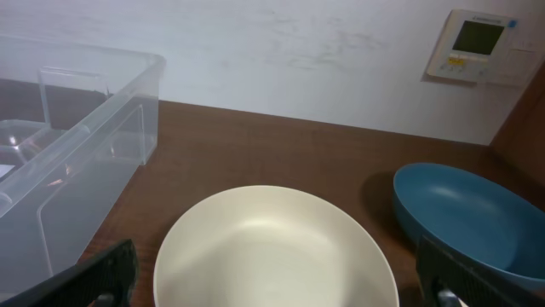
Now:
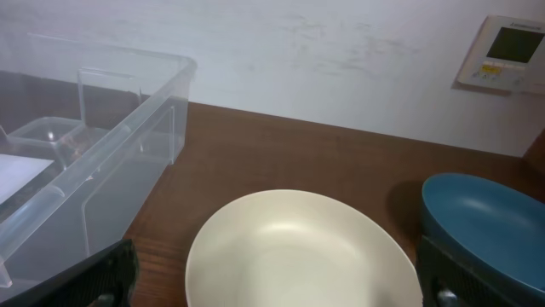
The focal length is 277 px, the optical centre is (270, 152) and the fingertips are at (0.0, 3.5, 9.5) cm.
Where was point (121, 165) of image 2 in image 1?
[84, 167]
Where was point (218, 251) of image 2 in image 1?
[189, 250]
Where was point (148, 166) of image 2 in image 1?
[117, 168]
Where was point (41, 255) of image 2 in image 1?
out of view
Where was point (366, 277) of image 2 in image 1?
[341, 270]
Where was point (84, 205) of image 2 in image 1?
[40, 211]
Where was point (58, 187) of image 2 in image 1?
[3, 192]
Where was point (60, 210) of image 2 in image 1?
[7, 216]
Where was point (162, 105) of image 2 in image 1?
[126, 103]
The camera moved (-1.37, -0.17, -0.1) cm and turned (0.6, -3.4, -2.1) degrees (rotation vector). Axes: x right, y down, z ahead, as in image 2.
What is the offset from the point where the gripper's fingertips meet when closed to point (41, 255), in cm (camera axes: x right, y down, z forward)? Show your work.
Same point in image 1: out of view, so can't triangulate
Depth by eye ≈ 16.6 cm
Right of the camera ≈ -13.9 cm
Down from the camera ≈ 6.2 cm
From the fingertips = (right, down, depth) - fingertips = (-13.9, 6.2, 16.6) - (0.0, 3.5, 9.5) = (-13.9, 2.7, 7.1) cm
Between the fingers? no
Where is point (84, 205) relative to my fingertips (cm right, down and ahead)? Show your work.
Same point in image 1: (40, 211)
Lens distortion: small
With the camera's turn undone = (40, 211) rotated by (-0.6, 3.4, 2.1) degrees = (64, 203)
Disparity in x = 64 - 84 = -20 px
Pixels from centre = 64 - 270 = -206 px
Depth = (focal length * move right - pixels from centre * move ahead) / disparity = (277 * (-1.37) - (-206) * (-0.1)) / (-20) = (-379.49 - 20.6) / (-20) = -400.09 / (-20) = 20.0 cm
Right of the camera = (x - centre x) * depth / focal length = (84 - 270) * 20.0 / 277 = -13.4 cm
Down from the camera = (y - centre y) * depth / focal length = (205 - 152) * 20.0 / 277 = 3.8 cm
From the fingertips = (right, down, depth) - fingertips = (-13.4, 3.8, 20.0) - (0.0, 3.5, 9.5) = (-13.4, 0.3, 10.5) cm
Between the fingers? no
